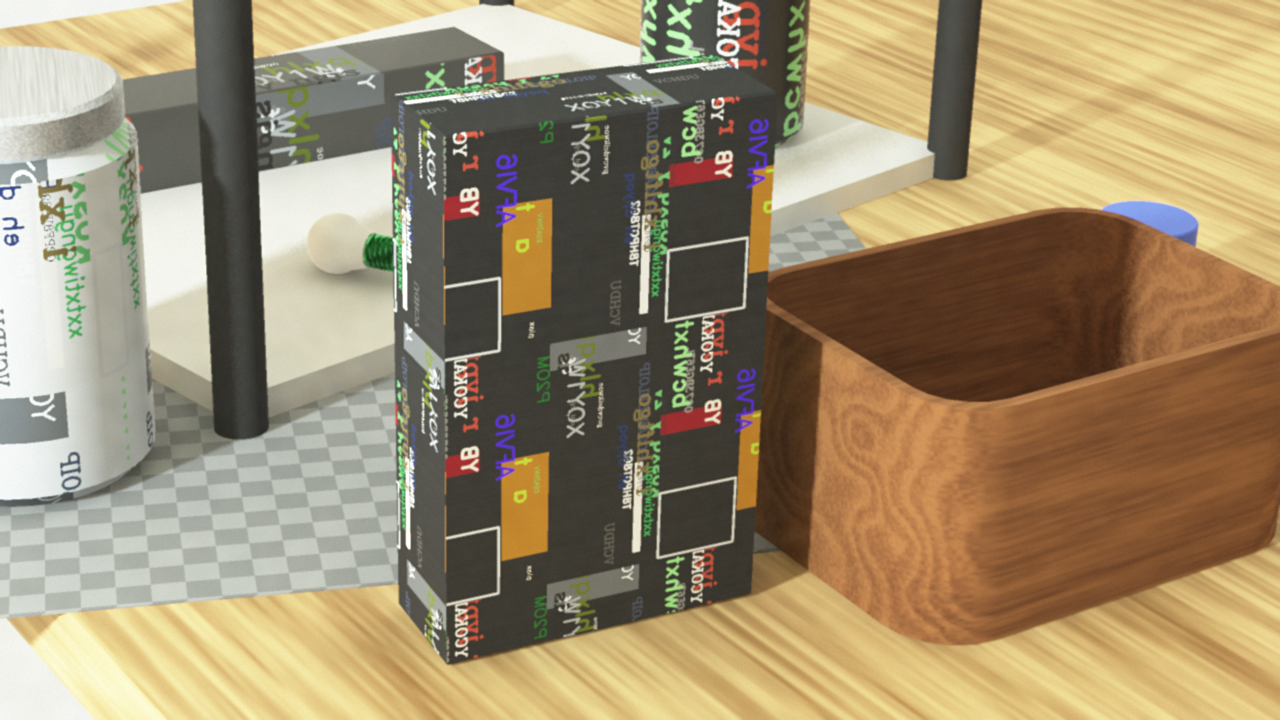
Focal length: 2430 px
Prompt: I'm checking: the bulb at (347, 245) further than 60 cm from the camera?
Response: yes

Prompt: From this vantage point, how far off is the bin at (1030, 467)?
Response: ~72.5 cm

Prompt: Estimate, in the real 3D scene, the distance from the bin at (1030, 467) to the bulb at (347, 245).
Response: ~33.1 cm

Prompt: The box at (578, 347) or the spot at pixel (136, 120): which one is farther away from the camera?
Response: the spot at pixel (136, 120)

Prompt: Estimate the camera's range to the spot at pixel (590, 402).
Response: ~70.9 cm

